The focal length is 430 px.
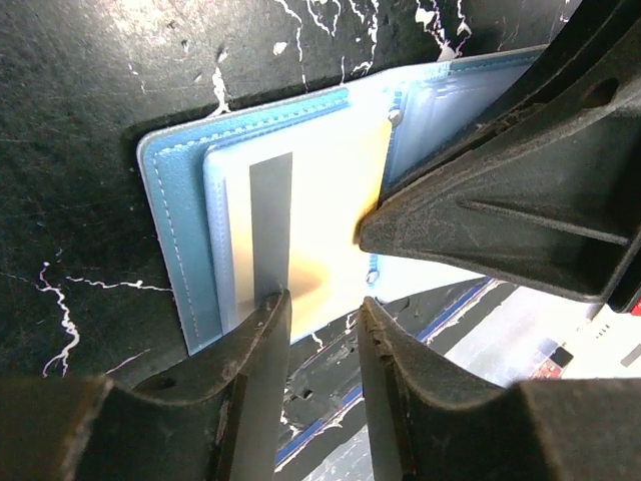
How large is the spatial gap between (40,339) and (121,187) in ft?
0.15

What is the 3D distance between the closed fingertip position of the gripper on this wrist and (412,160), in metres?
0.06

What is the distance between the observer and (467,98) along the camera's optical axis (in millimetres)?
152

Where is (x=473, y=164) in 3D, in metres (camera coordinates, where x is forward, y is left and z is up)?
(0.126, -0.045, 0.022)

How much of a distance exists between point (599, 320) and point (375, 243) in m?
0.74

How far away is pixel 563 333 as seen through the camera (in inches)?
25.19

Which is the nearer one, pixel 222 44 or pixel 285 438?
pixel 222 44

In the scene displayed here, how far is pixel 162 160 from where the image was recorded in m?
0.10

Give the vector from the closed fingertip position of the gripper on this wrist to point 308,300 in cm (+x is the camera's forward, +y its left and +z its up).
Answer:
(1.6, 0.4, -0.3)

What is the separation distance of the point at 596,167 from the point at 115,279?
13.8 centimetres

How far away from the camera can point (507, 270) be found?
14.2cm

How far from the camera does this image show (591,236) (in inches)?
4.97

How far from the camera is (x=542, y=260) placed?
14.4cm

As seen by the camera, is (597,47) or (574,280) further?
(574,280)

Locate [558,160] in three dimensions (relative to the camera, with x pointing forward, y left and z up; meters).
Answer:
(0.123, -0.069, 0.023)

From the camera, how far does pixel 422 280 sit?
204 mm

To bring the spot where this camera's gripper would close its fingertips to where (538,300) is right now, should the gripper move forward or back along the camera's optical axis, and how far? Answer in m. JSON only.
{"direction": "forward", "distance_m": 0.273}

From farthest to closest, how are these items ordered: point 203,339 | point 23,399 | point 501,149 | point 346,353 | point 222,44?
point 346,353 → point 203,339 → point 501,149 → point 222,44 → point 23,399

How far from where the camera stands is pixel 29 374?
11.3cm

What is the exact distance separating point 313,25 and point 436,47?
0.05 meters

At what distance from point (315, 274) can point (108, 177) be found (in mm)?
79

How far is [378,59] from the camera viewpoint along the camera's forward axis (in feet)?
0.42

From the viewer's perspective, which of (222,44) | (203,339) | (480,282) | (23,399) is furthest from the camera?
(480,282)

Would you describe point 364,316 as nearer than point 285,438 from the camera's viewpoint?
Yes

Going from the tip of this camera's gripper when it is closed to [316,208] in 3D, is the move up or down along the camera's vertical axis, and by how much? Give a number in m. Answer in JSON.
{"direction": "up", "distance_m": 0.029}

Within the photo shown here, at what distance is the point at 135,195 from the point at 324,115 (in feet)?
0.17

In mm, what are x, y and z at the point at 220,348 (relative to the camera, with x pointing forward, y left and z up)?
(92, 21, -23)
